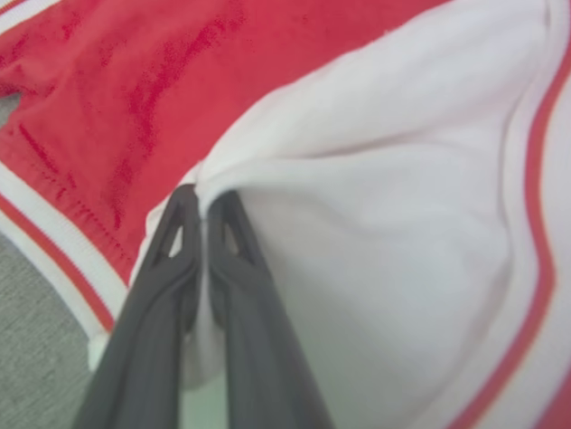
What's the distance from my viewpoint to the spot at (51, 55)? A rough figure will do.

Roughly 145 mm from the viewpoint.

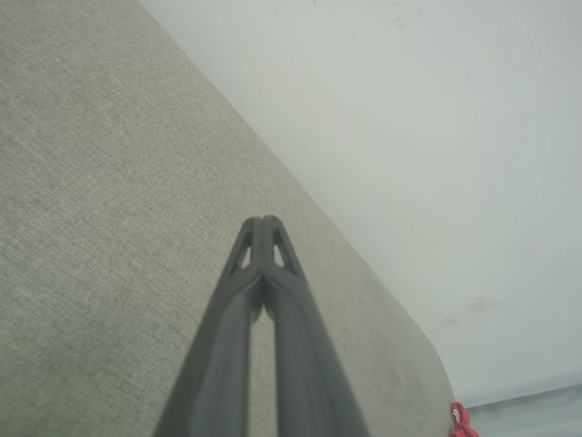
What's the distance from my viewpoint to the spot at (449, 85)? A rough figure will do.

Roughly 543 mm from the viewpoint.

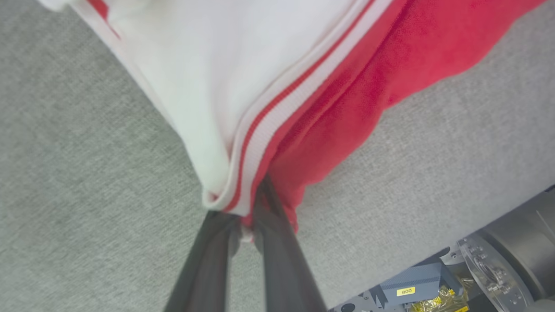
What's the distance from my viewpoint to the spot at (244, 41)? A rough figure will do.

Roughly 85 mm from the viewpoint.

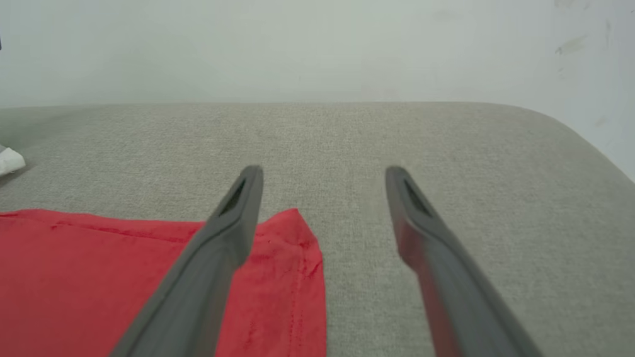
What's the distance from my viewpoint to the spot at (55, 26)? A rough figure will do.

Roughly 502 mm from the viewpoint.

